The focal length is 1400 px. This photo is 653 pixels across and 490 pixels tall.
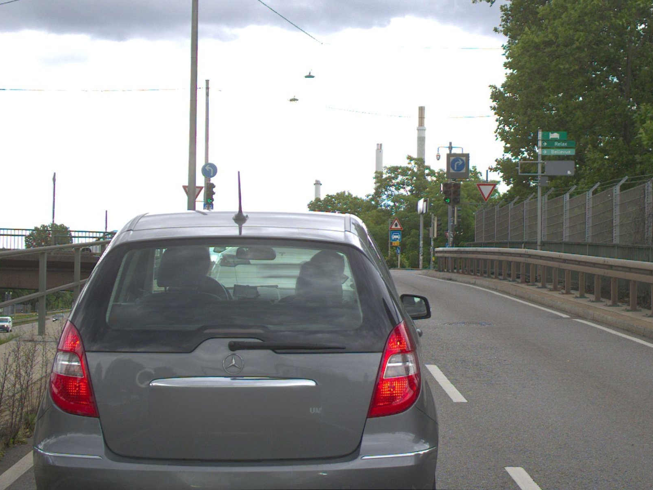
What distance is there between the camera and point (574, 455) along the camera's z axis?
30.5ft

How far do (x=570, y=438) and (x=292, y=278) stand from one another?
482 centimetres

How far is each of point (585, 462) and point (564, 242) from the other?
23.6 metres

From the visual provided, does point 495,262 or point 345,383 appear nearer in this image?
point 345,383

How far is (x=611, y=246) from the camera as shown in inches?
1093

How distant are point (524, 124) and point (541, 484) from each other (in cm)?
3469

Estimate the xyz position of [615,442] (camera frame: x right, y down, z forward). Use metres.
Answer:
(2.06, 1.40, 9.96)

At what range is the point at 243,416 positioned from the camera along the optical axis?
5.72 metres

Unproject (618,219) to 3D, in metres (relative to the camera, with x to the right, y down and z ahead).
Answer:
(5.89, -0.51, 28.13)

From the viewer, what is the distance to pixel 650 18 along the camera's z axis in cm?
3579

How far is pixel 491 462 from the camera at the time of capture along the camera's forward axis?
29.5ft

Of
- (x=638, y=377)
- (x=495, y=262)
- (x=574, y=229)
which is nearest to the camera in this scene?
(x=638, y=377)

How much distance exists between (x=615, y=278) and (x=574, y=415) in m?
16.1

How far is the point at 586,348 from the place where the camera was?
17.1m

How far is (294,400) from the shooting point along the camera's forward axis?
5682 millimetres

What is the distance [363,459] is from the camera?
5.75 metres

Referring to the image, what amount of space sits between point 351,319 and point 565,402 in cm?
646

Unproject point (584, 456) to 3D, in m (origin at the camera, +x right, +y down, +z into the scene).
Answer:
(1.73, 1.41, 9.37)

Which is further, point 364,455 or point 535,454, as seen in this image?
point 535,454

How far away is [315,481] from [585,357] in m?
10.8

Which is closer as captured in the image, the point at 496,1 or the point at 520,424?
the point at 520,424

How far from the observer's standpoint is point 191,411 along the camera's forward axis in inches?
226

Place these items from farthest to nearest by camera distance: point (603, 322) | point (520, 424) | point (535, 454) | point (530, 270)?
1. point (530, 270)
2. point (603, 322)
3. point (520, 424)
4. point (535, 454)
